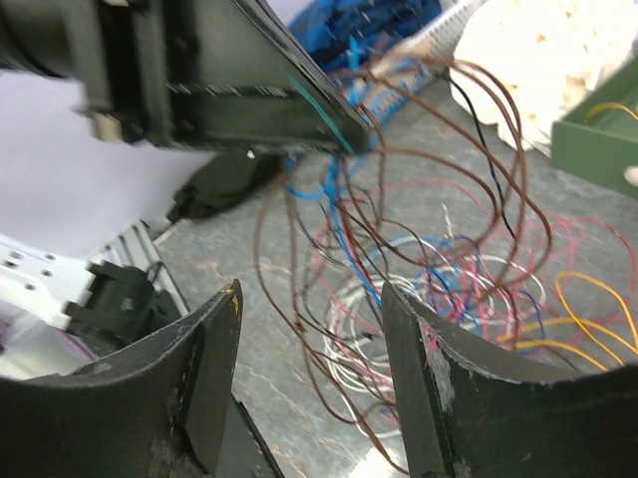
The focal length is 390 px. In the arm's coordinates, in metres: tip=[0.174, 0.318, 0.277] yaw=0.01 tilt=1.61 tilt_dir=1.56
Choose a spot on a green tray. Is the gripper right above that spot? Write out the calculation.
Green tray: pixel (596, 151)
Going straight down, the gripper lands at: (428, 459)
Offset right in the image ≈ 0.232 m
Offset up in the image ≈ 0.247 m
Image right, in the arm's axes = (cos(yaw), sin(yaw)) = (cos(0.01), sin(0.01)) = (1.000, 0.010)
Image up, in the arm's axes = (-sin(yaw), cos(yaw)) = (-0.010, 1.000)
Move = offset right × image right + offset up × image up = 0.232 × (1.000, 0.010) + 0.247 × (-0.010, 1.000) = (0.230, 0.249) m
New position = tip + move = (0.174, 0.318) + (0.230, 0.249) = (0.404, 0.567) m
Length of the move = √(0.230² + 0.249²) = 0.339 m
Lined up (within 0.02 m)? 0.339 ≥ 0.02, so no
